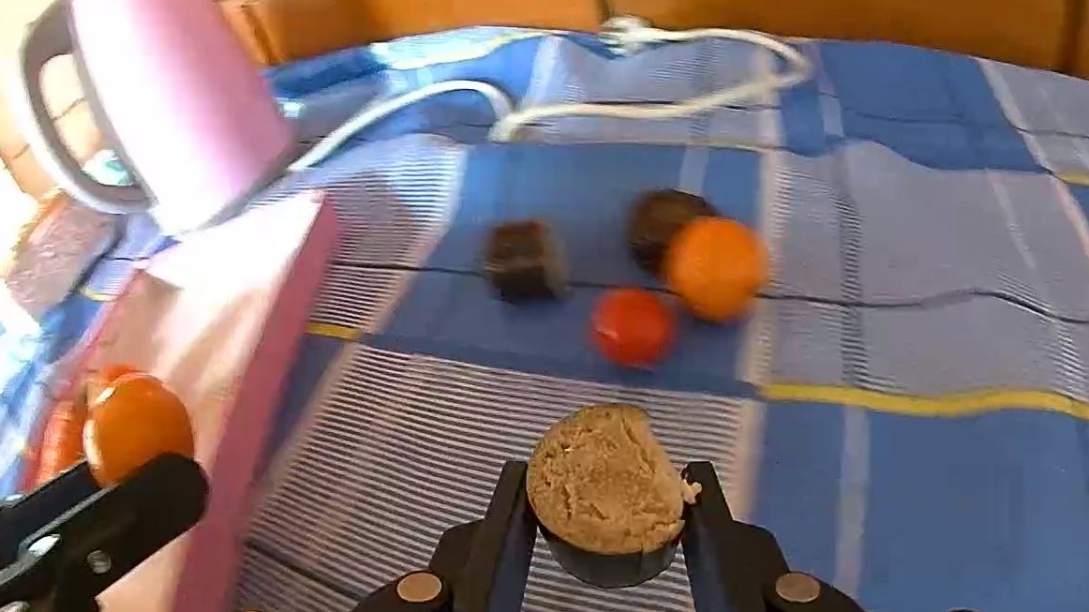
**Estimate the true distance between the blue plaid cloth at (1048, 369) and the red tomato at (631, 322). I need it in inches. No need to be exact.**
6 inches.

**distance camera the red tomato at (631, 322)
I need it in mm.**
202 millimeters.

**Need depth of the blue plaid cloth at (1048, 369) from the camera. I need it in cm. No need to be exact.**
17 centimeters.

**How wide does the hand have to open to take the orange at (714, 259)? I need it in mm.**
35 millimeters.

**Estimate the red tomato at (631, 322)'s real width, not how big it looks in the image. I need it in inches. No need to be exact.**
1 inch.

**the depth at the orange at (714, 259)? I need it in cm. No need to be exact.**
20 centimeters.

